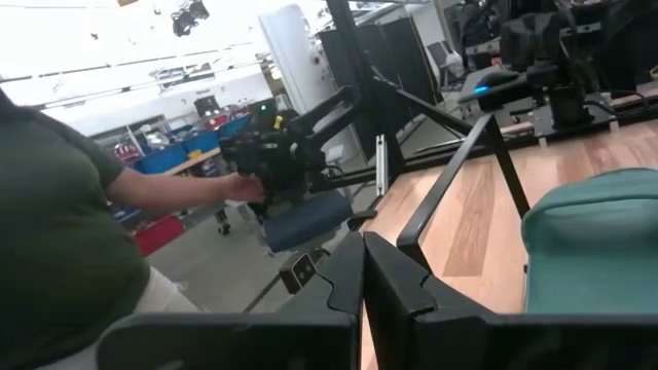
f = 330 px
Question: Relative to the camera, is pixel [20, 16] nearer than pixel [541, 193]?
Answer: No

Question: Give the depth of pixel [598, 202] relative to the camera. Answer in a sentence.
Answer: The camera is separated from pixel [598, 202] by 24.1 cm.

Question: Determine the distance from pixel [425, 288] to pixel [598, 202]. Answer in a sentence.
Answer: The estimated distance from pixel [598, 202] to pixel [425, 288] is 24.9 cm.

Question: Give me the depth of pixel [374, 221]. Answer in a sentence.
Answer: The camera's distance to pixel [374, 221] comes out to 62.6 cm.

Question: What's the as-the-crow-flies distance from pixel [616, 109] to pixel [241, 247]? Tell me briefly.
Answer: Straight-line distance, pixel [616, 109] to pixel [241, 247]: 313.1 cm.

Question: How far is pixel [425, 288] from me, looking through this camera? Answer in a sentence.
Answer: The photo places pixel [425, 288] at a depth of 6.7 cm.

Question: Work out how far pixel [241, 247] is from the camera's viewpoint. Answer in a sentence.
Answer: Pixel [241, 247] sits 331.0 cm from the camera.

